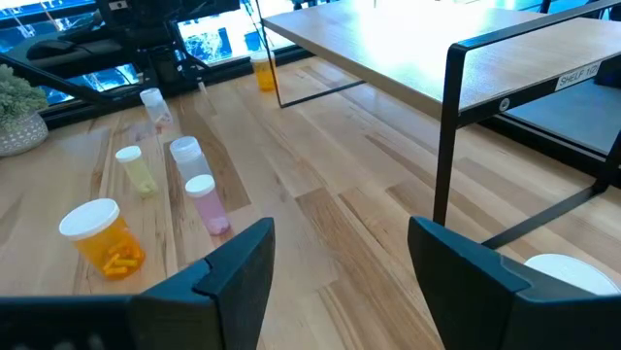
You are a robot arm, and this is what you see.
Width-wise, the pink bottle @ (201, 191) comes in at 23mm.
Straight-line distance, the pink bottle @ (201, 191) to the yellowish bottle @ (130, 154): 140mm.
